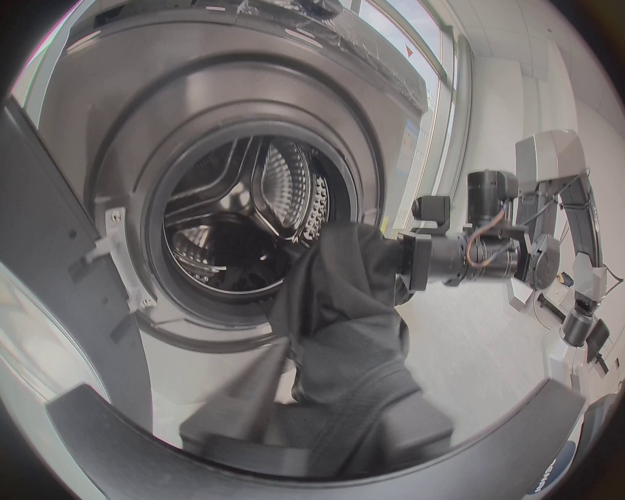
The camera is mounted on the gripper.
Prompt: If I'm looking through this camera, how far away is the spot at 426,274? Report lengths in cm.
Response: The depth is 12.8cm.

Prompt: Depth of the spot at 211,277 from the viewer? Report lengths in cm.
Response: That's 45.6cm.

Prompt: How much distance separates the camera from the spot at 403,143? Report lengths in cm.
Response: The depth is 26.6cm.

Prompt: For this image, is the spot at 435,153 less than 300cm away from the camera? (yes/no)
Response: yes

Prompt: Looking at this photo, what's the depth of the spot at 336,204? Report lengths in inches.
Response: It's about 12.4in away.

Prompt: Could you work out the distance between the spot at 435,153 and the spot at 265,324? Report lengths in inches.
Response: Just about 84.8in.

